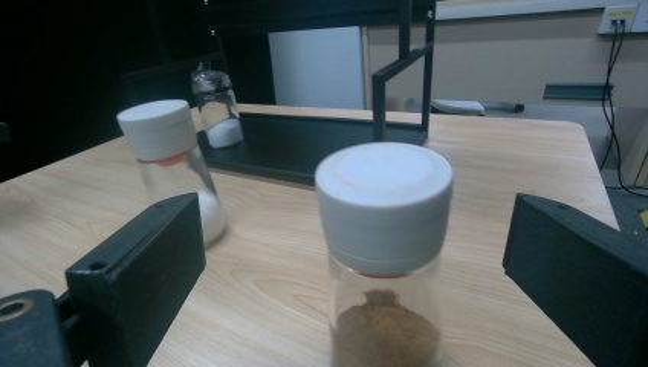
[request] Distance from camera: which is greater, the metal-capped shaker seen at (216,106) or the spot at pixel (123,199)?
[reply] the metal-capped shaker seen at (216,106)
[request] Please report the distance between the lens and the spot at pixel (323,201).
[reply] 15.2 centimetres
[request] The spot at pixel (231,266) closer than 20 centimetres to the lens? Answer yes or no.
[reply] no
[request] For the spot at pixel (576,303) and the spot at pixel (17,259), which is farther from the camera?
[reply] the spot at pixel (17,259)
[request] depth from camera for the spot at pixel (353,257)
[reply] 15.4 centimetres
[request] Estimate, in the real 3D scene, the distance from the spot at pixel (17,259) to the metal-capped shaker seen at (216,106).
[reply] 34.7 centimetres
